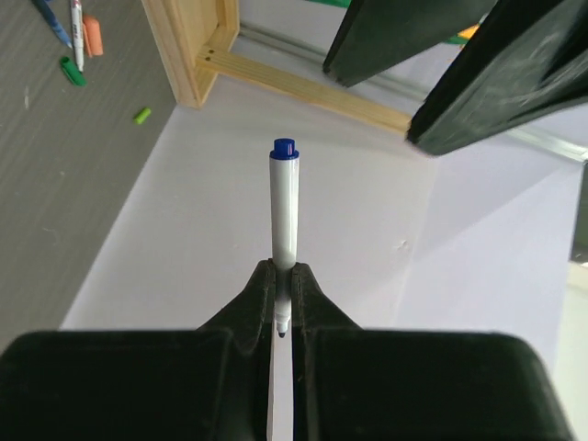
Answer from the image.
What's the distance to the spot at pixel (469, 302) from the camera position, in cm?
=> ~74.2cm
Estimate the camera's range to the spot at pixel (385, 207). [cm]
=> ~77.5cm
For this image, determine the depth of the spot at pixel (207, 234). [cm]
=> ~72.6cm
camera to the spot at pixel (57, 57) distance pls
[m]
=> ~0.413m
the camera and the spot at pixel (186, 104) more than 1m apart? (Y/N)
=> N
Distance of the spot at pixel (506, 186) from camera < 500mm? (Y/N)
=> N
